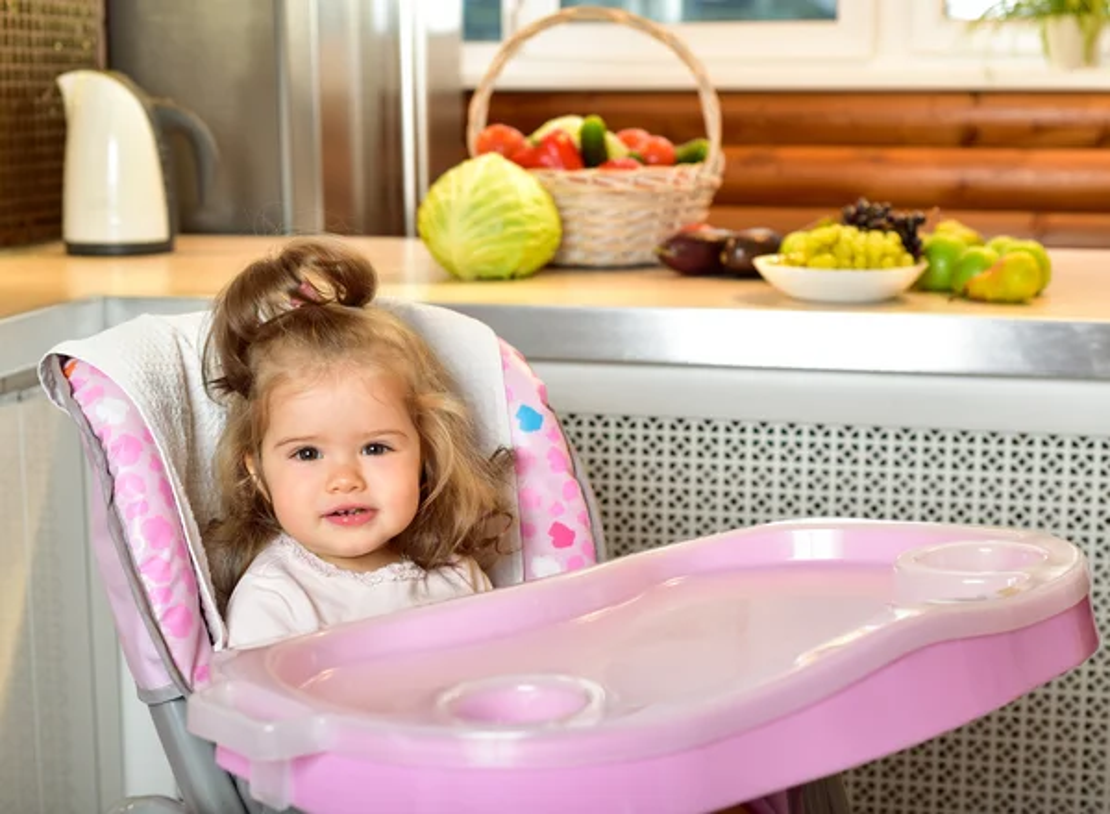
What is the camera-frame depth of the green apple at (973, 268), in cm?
195.1
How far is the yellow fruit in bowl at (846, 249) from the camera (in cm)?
192.8
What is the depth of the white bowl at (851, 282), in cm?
187.0
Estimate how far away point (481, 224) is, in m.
2.047
